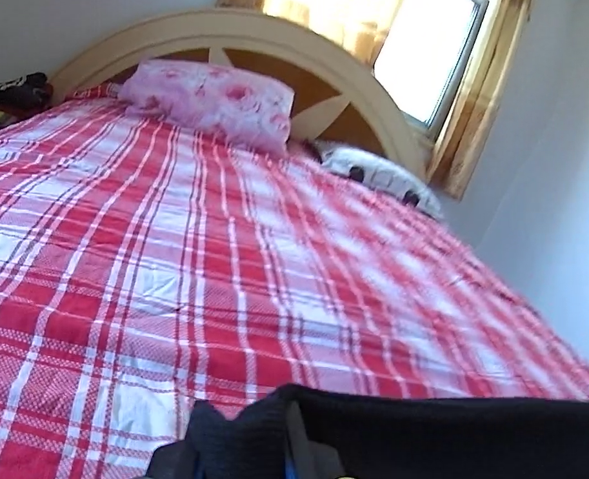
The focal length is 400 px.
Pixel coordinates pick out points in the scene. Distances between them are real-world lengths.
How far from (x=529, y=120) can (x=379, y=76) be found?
1.05 m

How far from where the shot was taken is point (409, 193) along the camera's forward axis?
1615 mm

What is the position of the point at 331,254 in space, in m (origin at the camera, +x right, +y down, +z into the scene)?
(0.057, 0.023, 0.608)

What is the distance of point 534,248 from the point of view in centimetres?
204.3

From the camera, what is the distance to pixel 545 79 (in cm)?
198.6

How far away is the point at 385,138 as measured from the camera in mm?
1903

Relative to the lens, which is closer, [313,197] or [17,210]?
[17,210]

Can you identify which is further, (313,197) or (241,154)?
(241,154)

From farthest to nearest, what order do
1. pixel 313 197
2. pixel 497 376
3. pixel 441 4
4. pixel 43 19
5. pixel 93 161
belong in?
pixel 441 4, pixel 43 19, pixel 313 197, pixel 93 161, pixel 497 376

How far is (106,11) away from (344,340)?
5.538ft

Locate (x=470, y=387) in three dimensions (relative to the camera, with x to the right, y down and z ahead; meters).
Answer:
(0.226, 0.173, 0.434)

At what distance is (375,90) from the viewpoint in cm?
178.1

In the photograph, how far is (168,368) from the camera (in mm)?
258

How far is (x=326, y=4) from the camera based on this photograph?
5.244ft

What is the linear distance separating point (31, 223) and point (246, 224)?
0.30 m

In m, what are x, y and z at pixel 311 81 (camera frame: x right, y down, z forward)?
(0.091, -0.722, 1.694)

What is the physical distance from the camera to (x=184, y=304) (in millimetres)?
337

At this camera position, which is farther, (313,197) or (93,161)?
(313,197)

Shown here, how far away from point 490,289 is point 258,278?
2.687ft

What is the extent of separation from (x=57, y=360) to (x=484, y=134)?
2.17 m

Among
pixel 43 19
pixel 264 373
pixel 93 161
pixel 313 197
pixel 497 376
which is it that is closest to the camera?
pixel 264 373

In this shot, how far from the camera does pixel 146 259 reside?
14.82 inches

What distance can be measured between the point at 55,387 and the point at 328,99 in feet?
5.74
